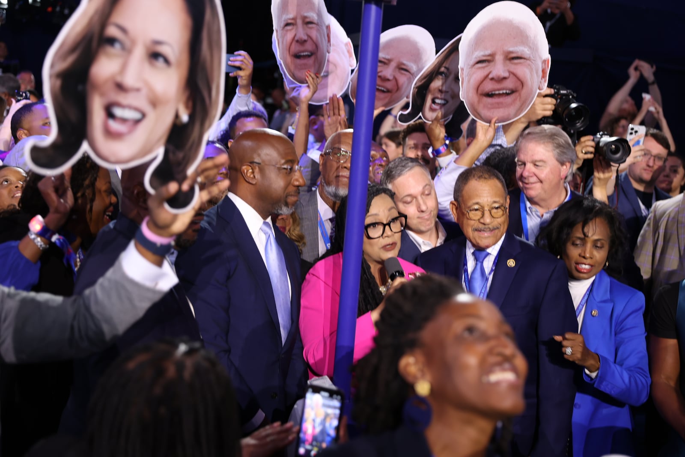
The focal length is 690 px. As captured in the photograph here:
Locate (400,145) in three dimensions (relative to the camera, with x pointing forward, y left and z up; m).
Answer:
(6.27, -0.53, 0.76)

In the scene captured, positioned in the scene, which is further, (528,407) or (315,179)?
(315,179)

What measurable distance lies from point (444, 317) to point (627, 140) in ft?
11.2

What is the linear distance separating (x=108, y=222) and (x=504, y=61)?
2216 mm

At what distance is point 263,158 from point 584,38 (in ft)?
18.7

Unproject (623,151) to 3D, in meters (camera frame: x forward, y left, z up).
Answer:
(4.07, -1.66, 0.46)

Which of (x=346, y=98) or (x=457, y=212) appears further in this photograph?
(x=346, y=98)

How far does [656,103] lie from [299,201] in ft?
16.5

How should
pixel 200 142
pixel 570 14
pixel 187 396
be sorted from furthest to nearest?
pixel 570 14 > pixel 200 142 > pixel 187 396

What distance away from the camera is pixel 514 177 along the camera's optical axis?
14.3 feet

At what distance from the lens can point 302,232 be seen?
4012 millimetres

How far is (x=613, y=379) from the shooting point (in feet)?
9.25

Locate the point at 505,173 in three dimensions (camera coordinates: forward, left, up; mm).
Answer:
(4363, -1036, 350)

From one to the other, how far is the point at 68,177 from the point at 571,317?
2.07 metres

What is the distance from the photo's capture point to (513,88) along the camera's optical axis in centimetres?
368

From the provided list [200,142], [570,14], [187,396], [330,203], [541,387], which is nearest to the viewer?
[187,396]

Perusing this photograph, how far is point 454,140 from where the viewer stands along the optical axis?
210 inches

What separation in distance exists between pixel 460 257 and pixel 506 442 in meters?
1.42

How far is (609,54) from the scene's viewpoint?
768 cm

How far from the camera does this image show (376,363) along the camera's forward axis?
1836mm

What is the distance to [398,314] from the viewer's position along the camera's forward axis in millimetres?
1851

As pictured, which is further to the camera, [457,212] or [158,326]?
[457,212]

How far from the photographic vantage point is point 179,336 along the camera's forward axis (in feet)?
7.05
